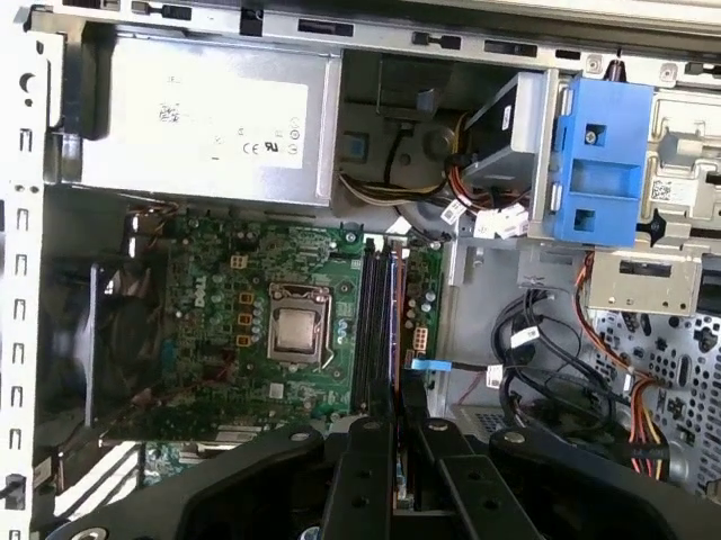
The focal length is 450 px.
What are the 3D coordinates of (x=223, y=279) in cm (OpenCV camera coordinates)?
(-11.6, 0.4, 37.6)

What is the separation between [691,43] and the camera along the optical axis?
0.718 feet

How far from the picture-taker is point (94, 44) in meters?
0.220

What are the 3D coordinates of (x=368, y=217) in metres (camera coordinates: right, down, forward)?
(0.007, -0.049, 0.384)

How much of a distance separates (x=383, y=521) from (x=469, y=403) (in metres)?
0.355

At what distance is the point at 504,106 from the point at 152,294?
25.6 centimetres

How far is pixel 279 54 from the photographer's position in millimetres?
225

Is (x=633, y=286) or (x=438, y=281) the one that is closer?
(x=633, y=286)

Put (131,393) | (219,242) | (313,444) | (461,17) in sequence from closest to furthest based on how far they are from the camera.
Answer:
(313,444)
(461,17)
(131,393)
(219,242)

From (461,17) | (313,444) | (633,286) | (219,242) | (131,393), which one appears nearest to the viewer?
(313,444)

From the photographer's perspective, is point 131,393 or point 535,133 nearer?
point 535,133

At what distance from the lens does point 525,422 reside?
13.20 inches

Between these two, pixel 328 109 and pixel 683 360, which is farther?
pixel 683 360

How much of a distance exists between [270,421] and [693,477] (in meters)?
0.290

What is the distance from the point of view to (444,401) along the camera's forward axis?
40.7cm

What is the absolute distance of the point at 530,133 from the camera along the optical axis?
231mm

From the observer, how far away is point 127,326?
0.911 ft

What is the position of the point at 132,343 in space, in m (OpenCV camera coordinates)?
(-0.147, 0.044, 0.285)

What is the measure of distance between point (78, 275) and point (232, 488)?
0.666 ft

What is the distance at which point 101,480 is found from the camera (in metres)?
0.325

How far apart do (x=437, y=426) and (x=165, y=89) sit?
20.9cm

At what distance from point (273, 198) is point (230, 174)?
2.5 cm

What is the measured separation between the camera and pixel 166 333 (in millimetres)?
379
